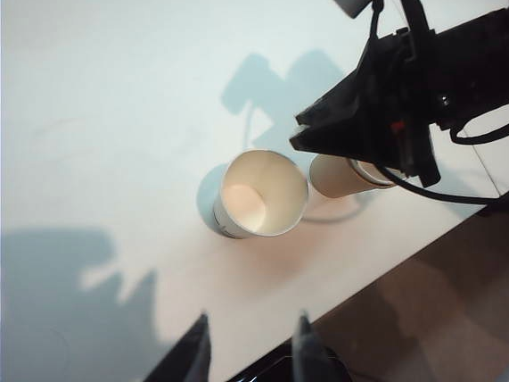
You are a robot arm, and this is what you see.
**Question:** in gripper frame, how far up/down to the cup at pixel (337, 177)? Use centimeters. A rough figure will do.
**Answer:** Move 11 centimeters down.

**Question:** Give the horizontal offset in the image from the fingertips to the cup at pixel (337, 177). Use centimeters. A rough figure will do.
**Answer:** 5 centimeters to the right or so.

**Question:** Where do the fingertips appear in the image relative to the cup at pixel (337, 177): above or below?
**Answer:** The fingertips appear below the cup at pixel (337, 177) in the image.

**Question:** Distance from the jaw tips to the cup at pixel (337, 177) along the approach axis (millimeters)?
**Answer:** Approximately 270 millimeters.

